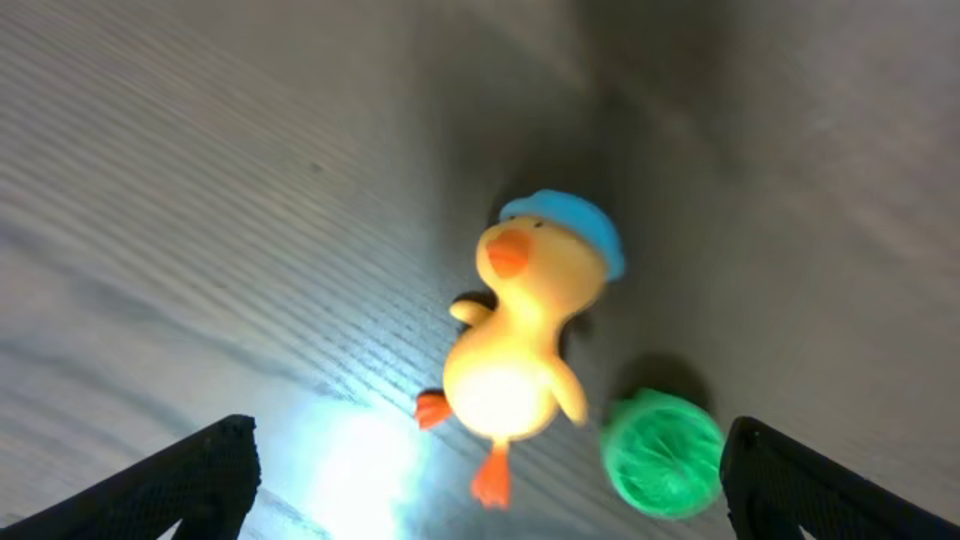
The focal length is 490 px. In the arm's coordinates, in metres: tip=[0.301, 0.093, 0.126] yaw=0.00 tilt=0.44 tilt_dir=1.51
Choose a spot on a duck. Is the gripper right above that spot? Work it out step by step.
Duck: pixel (548, 249)
Spot straight below the gripper: (473, 351)
Error right in the picture ≈ 0.027 m
Error up in the picture ≈ 0.040 m
Picture right, in the arm's axes = (cos(yaw), sin(yaw)) = (cos(0.00), sin(0.00)) = (1.000, 0.000)
Picture up, in the arm's axes = (-sin(yaw), cos(yaw)) = (0.000, 1.000)
Move = error right * picture right + error up * picture up = 0.027 * (1.000, 0.000) + 0.040 * (0.000, 1.000) = (0.027, 0.040) m
New position = tip + move = (0.301, 0.093) + (0.027, 0.040) = (0.328, 0.133) m
Length of the move = sqrt(0.027^2 + 0.040^2) = 0.048 m
Lined up (within 0.02 m)? 0.048 >= 0.02, so no
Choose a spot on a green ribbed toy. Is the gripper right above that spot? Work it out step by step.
Green ribbed toy: pixel (662, 441)
Spot straight below the gripper: (473, 351)
Error right in the picture ≈ 0.081 m
Error up in the picture ≈ -0.041 m
Picture right, in the arm's axes = (cos(yaw), sin(yaw)) = (cos(0.00), sin(0.00)) = (1.000, 0.000)
Picture up, in the arm's axes = (-sin(yaw), cos(yaw)) = (0.000, 1.000)
Move = error right * picture right + error up * picture up = 0.081 * (1.000, 0.000) + (-0.041) * (0.000, 1.000) = (0.081, -0.041) m
New position = tip + move = (0.301, 0.093) + (0.081, -0.041) = (0.382, 0.052) m
Length of the move = sqrt(0.081^2 + (-0.041)^2) = 0.091 m
Lined up (within 0.02 m)? 0.091 >= 0.02, so no
